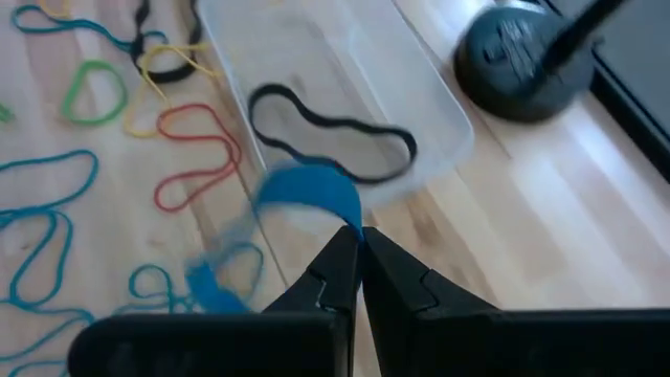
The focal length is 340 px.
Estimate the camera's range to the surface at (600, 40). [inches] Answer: 13.5 in
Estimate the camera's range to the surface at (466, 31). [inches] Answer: 12.9 in
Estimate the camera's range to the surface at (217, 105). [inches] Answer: 12.1 in
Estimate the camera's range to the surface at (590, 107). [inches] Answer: 13.4 in
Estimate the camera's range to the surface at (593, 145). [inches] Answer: 12.8 in
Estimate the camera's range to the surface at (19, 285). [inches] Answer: 9.5 in
